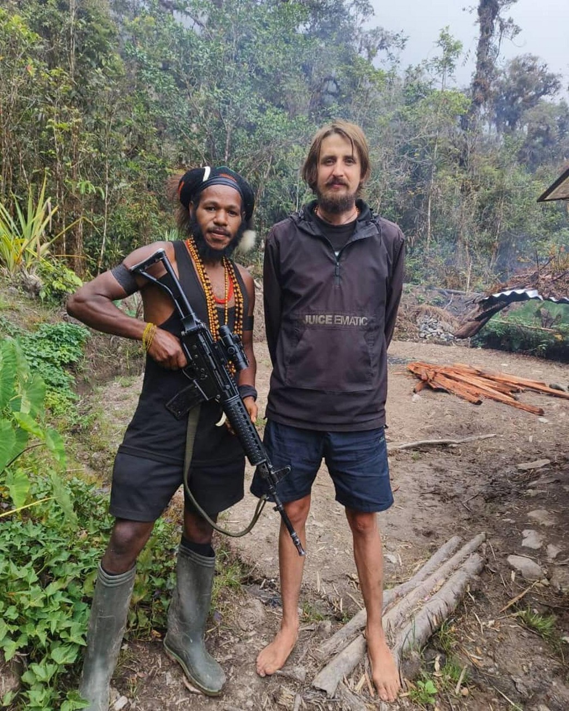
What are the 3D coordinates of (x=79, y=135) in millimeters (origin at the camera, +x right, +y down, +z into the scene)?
(-3167, -3398, 7254)

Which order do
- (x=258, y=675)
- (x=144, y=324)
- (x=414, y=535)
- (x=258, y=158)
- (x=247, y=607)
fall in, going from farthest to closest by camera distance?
(x=258, y=158), (x=414, y=535), (x=247, y=607), (x=258, y=675), (x=144, y=324)

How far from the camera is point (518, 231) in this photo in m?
17.6

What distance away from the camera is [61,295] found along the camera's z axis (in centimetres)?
655

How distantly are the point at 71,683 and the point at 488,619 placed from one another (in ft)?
6.50

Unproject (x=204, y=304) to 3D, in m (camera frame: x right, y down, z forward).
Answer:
(-0.30, -0.19, 1.76)

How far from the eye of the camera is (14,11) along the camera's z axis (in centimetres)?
860

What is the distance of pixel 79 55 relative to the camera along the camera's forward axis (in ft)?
28.7

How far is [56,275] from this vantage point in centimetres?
650

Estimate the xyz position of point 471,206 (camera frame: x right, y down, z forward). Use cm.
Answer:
(685, -544, 1719)

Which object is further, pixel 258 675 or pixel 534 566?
pixel 534 566

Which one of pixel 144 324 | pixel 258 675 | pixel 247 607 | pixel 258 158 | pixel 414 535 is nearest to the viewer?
pixel 144 324

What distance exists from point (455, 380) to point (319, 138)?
6.17 metres

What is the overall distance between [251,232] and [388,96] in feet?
59.5

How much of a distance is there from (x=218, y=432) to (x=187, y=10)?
18.0 meters

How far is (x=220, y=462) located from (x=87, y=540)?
0.90 metres

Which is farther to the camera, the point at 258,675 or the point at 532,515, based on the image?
the point at 532,515

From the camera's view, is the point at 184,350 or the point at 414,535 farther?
the point at 414,535

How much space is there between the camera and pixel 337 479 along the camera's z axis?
6.38ft

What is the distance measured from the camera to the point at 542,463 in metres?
4.53

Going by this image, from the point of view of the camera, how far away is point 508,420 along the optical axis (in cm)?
595

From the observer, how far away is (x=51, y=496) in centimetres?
230

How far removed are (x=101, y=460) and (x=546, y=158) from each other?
29.3m
